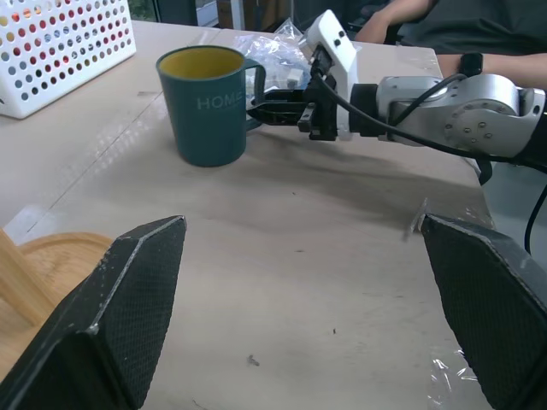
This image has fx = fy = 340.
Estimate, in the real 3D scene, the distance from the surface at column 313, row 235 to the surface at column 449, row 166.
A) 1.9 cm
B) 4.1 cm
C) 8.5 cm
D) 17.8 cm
D) 17.8 cm
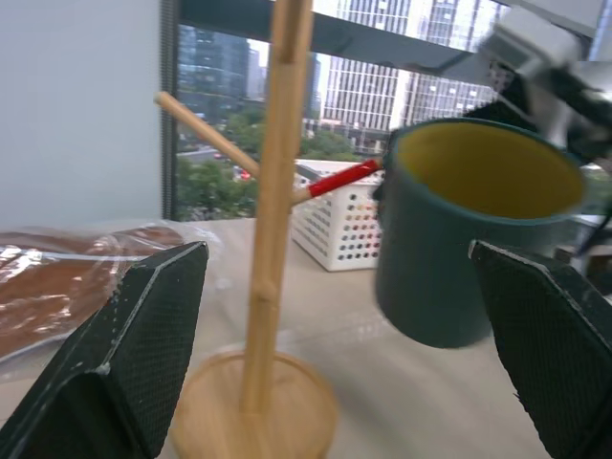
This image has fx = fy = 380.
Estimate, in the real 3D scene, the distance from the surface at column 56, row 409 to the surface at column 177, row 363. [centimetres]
2.6 cm
